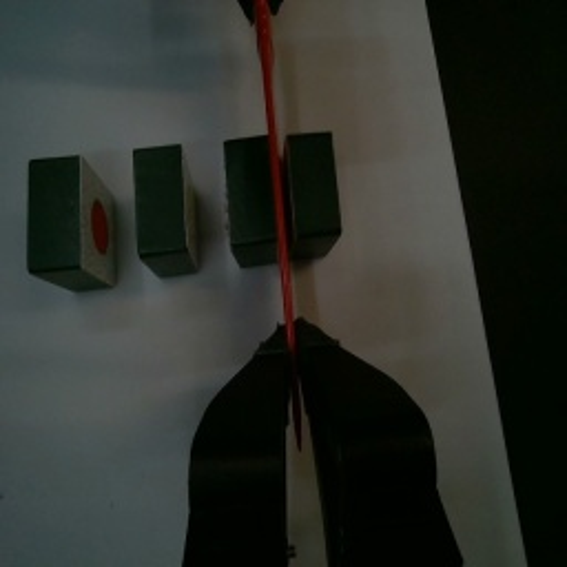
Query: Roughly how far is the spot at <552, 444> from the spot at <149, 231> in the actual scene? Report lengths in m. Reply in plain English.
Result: Straight-line distance, the spot at <552, 444> to the spot at <149, 231>: 0.179 meters.
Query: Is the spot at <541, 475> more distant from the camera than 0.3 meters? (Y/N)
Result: N
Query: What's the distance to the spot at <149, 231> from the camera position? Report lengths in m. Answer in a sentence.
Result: The distance from the camera to the spot at <149, 231> is 0.120 meters.
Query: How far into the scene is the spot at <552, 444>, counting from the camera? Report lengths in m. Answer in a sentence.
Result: The camera sees the spot at <552, 444> at a depth of 0.147 meters.
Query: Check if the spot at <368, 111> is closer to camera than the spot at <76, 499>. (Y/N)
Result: N
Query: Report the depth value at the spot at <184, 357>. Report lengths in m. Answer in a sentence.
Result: From the viewpoint of this photo, the spot at <184, 357> is 0.145 meters away.
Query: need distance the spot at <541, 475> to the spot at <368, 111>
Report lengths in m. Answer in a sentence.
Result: Between the spot at <541, 475> and the spot at <368, 111>, the distance is 0.145 meters.
